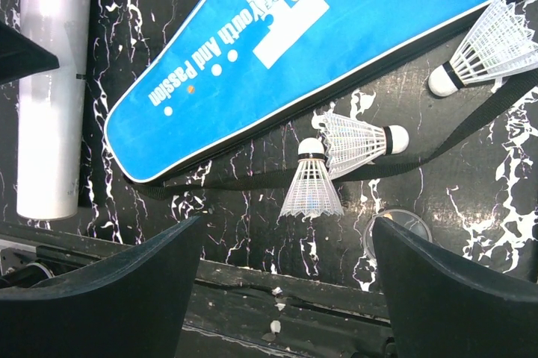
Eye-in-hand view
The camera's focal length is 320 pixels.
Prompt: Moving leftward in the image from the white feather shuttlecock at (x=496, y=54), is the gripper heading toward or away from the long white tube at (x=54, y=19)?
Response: toward

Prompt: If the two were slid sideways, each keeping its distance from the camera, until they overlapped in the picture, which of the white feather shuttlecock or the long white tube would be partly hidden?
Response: the long white tube

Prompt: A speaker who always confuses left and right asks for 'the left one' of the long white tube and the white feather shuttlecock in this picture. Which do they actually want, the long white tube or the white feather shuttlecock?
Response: the white feather shuttlecock

